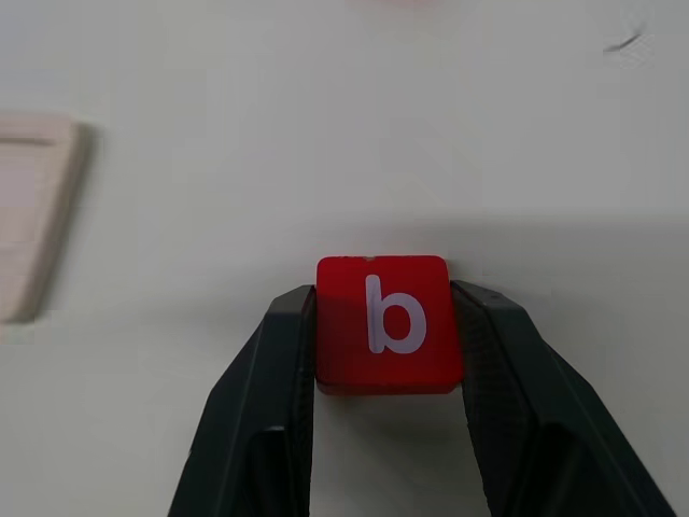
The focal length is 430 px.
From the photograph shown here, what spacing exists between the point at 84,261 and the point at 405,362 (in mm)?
88

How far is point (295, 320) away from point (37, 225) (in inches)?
3.29

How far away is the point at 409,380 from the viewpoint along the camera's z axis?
0.288 ft

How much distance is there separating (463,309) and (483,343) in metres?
0.013

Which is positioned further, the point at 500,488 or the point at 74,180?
the point at 74,180

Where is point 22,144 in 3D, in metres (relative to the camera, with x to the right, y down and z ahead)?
(-0.090, -0.033, 0.121)

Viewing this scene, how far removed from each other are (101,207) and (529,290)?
120 millimetres

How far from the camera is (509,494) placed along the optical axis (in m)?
0.066

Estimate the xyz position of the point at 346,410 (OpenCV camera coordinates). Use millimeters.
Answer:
(2, 38, 105)

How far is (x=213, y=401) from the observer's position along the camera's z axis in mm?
63

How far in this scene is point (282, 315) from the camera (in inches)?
3.02

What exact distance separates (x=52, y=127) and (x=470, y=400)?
133 mm

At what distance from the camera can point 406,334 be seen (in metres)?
0.092

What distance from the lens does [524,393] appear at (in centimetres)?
6.2

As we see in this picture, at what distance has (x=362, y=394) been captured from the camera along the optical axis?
9.2cm

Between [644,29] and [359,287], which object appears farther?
[644,29]

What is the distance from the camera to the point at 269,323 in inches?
2.93

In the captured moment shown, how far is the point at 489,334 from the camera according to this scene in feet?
0.239

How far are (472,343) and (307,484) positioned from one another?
0.039 m

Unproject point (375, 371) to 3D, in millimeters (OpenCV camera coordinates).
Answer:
(8, 23, 88)

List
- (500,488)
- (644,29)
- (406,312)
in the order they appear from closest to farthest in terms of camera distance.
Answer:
(500,488) < (406,312) < (644,29)

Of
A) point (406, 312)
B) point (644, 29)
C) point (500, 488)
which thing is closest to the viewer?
point (500, 488)
